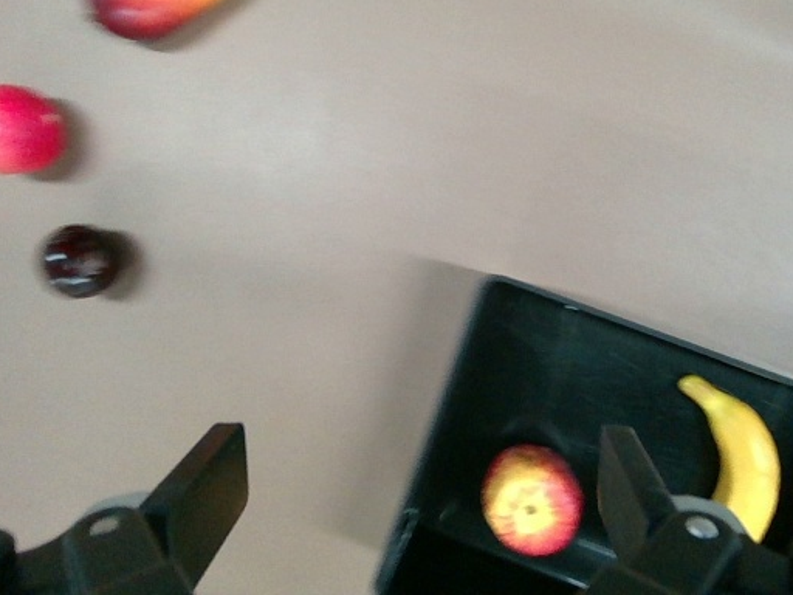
the apple @ (533, 493) in-plane gripper correction: 6.3cm right, 15.1cm down.
fingertips to the shallow black plastic box @ (550, 369) along approach axis: 32.6cm.
the shallow black plastic box @ (550, 369) lateral position vs fingertips: 8.4cm right.
